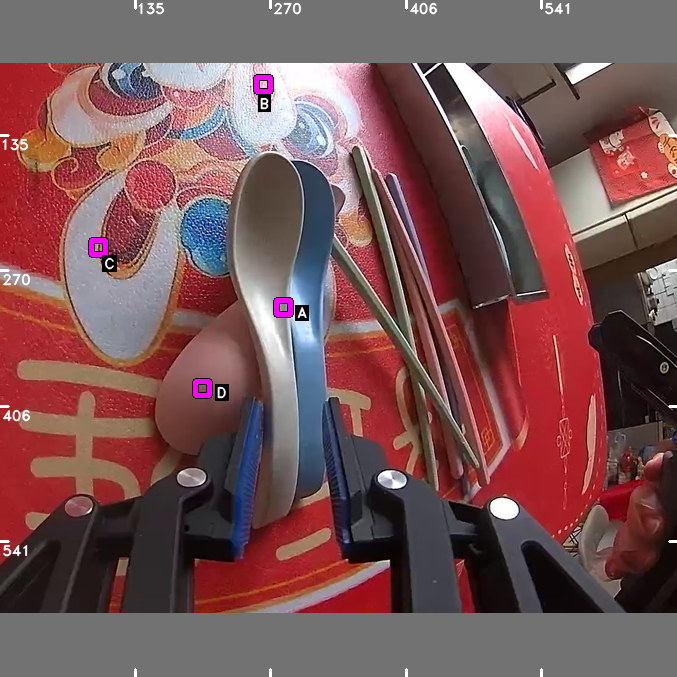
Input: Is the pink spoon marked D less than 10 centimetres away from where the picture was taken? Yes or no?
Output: No.
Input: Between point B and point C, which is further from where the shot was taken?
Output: Point B.
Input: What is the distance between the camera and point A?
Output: 13.2 centimetres.
